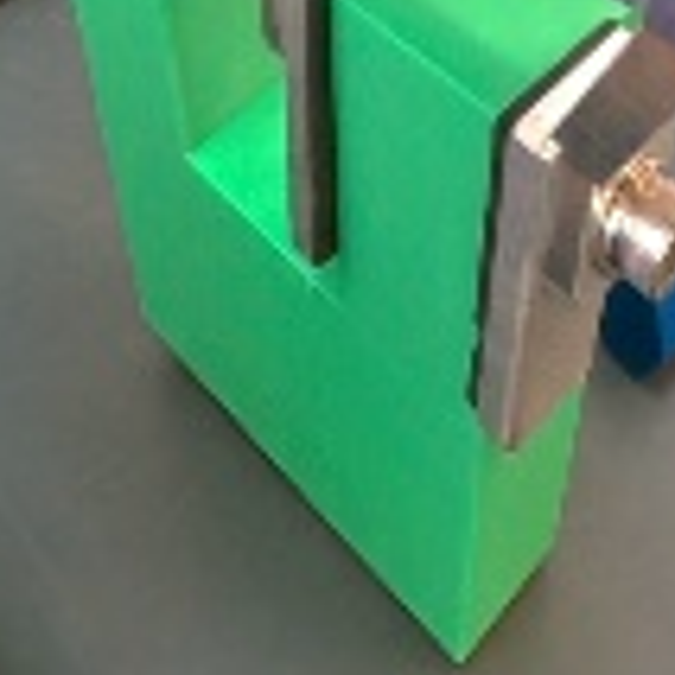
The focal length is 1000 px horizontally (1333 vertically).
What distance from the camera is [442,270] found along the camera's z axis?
14.4 centimetres

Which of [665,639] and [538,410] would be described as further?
[665,639]

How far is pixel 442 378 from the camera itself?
0.157 meters

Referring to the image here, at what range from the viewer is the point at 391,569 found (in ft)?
0.637

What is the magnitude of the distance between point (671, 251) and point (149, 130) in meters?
0.112

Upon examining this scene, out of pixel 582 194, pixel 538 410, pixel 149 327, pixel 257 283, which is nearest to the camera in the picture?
pixel 582 194

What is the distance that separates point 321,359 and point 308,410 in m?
0.016

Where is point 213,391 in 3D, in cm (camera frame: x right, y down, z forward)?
(-2.7, 0.9, 22.1)

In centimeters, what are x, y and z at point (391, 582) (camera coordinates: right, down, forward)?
(1.1, 3.6, 19.5)

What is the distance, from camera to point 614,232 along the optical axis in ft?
0.393

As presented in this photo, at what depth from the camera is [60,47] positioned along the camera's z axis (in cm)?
31.0

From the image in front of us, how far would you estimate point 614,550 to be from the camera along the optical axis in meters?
0.205

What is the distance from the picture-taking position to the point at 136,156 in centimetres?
20.8

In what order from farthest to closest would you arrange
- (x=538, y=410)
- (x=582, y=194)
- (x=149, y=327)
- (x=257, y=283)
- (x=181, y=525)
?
(x=149, y=327) > (x=181, y=525) > (x=257, y=283) > (x=538, y=410) > (x=582, y=194)

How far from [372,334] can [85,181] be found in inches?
5.34

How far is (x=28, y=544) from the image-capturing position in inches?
8.42

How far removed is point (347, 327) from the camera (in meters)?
0.173

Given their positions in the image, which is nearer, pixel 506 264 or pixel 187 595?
pixel 506 264

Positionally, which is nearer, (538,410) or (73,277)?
(538,410)

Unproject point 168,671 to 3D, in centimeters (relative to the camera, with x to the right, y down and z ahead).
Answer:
(-3.4, 5.0, 19.5)

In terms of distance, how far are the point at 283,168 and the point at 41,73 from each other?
14.2 centimetres

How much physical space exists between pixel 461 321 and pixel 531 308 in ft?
0.058

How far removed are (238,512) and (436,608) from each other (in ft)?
0.162
